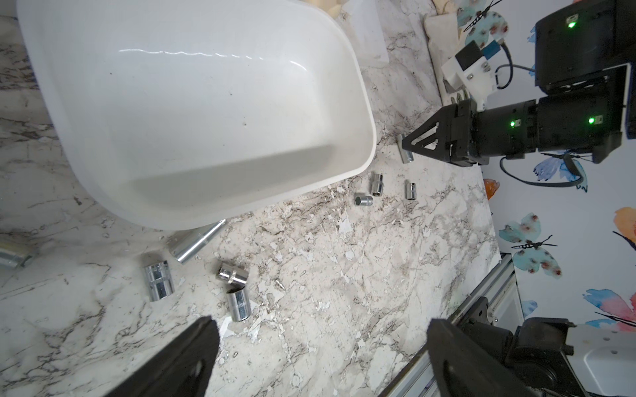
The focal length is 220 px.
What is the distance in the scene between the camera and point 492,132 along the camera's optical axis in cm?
24.8

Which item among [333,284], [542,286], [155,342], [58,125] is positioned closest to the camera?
[58,125]

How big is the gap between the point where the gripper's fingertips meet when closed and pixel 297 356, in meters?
0.18

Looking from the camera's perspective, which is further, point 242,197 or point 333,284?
point 333,284

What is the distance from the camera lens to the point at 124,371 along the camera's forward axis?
6.50 inches

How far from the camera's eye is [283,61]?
0.26 meters

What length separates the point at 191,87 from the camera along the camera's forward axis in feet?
0.69

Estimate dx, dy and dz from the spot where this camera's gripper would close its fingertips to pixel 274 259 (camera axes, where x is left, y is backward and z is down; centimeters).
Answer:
(5.0, -14.5, 0.8)

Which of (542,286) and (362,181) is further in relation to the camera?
(542,286)

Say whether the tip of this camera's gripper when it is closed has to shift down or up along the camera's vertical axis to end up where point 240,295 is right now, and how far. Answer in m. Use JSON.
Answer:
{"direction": "down", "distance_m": 0.029}

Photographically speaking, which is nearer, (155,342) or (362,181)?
(155,342)

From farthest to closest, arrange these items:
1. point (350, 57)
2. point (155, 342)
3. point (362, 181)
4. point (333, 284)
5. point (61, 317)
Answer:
point (362, 181), point (333, 284), point (350, 57), point (155, 342), point (61, 317)

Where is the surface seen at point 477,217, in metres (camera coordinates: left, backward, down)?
(-0.379, -0.540, 0.035)

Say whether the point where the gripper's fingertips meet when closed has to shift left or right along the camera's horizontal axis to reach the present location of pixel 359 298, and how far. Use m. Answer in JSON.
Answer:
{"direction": "right", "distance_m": 0.053}

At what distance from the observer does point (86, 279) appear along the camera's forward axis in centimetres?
16.0

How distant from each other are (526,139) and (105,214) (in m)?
0.39

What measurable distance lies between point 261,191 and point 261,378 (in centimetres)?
17.4

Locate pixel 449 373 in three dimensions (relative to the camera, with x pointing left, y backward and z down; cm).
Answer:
(-4.6, -8.0, 5.8)

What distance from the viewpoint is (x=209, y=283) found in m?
0.20

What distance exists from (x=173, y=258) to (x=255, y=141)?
0.13 metres

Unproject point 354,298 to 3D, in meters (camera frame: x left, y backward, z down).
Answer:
(-0.044, -0.296, 0.120)

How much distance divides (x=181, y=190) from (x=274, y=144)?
0.10m

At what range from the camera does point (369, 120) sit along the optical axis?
0.25 metres

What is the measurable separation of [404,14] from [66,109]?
55.2 cm

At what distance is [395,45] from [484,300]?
521 millimetres

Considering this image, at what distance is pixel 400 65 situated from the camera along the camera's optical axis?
426 mm

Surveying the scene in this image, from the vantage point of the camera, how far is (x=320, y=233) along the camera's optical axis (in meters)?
0.28
